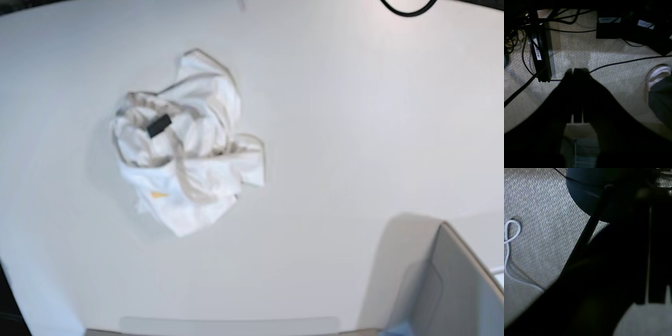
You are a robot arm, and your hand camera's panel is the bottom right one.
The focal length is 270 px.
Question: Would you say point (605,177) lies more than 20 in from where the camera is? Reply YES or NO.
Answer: YES

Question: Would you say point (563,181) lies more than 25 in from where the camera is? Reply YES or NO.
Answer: YES

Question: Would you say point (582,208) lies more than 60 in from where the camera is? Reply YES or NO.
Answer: NO

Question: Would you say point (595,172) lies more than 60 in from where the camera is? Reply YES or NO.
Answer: NO

